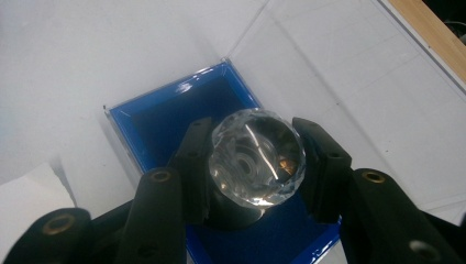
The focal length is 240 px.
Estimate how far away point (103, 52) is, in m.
0.165
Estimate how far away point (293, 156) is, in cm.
8.7
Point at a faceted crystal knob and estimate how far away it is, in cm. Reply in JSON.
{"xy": [256, 160], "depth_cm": 8.8}
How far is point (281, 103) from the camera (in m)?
0.184
